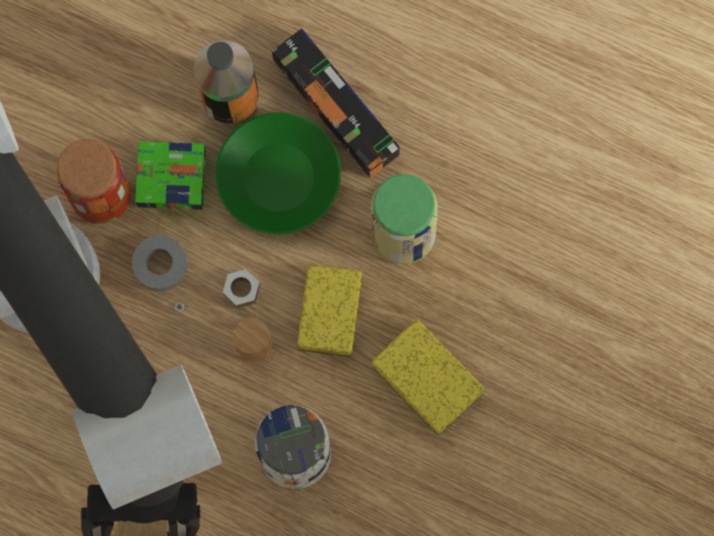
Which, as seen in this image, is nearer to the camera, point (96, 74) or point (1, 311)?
point (1, 311)

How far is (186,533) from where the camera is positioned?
244.4 cm

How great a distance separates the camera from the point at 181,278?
2736 millimetres

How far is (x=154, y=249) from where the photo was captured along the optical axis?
8.978 feet

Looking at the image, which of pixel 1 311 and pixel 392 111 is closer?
pixel 1 311

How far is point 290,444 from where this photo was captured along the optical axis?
2.579 m

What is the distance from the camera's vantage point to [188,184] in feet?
8.999

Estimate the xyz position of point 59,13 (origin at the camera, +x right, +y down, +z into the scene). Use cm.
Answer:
(-36.3, -31.0, 282.0)

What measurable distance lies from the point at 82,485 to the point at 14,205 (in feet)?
1.934

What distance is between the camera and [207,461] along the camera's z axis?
224.9 cm

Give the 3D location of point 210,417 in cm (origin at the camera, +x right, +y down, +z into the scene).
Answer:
(-17.1, 17.5, 271.1)

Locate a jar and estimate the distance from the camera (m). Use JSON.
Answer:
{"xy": [404, 219], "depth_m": 2.603}

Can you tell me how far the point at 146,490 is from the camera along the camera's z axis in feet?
7.386

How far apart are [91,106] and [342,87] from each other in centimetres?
30.6

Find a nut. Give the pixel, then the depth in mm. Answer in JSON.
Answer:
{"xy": [238, 278], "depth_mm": 2729}

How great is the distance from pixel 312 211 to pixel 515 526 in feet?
1.449

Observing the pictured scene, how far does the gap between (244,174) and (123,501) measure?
2.050ft

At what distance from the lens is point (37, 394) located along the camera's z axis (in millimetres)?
2720
